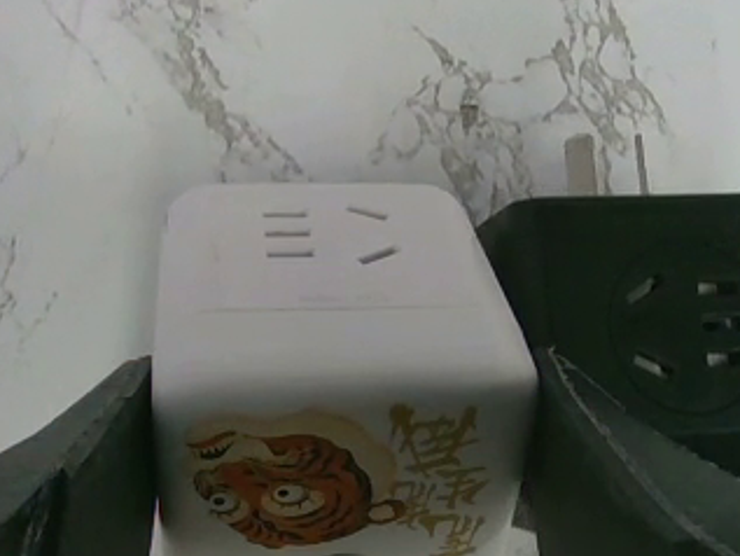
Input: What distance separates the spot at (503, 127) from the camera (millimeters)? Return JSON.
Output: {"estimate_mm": 225}
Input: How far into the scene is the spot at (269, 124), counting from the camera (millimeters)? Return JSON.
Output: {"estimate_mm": 214}
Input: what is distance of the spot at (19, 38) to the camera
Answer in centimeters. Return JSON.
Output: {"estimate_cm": 20.6}
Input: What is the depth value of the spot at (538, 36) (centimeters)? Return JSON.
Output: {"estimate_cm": 23.1}
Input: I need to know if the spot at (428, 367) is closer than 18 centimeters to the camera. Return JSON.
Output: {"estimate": true}
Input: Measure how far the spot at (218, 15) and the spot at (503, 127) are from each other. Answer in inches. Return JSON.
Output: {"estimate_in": 2.9}
